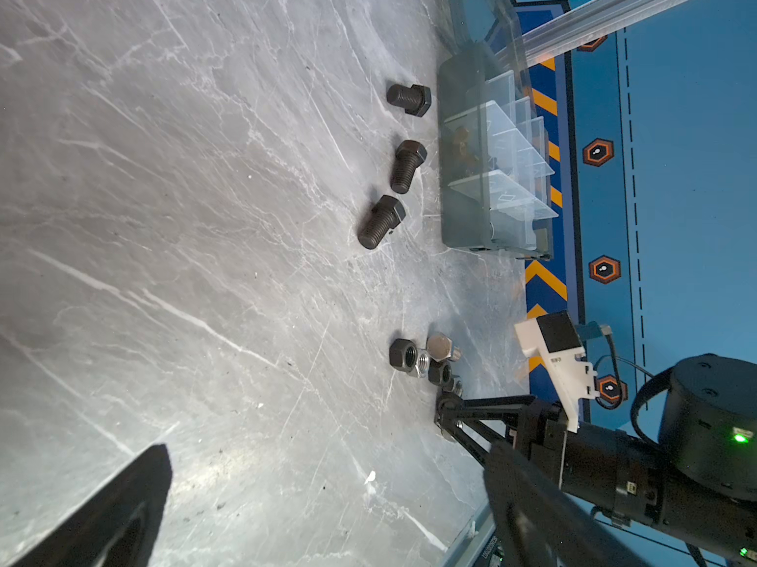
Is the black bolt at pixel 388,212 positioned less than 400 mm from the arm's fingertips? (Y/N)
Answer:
Y.
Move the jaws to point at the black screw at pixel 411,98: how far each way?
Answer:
76 mm to the right and 88 mm up.
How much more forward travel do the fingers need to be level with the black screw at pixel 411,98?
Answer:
266 mm.
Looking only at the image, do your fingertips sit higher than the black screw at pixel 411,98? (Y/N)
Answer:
N.
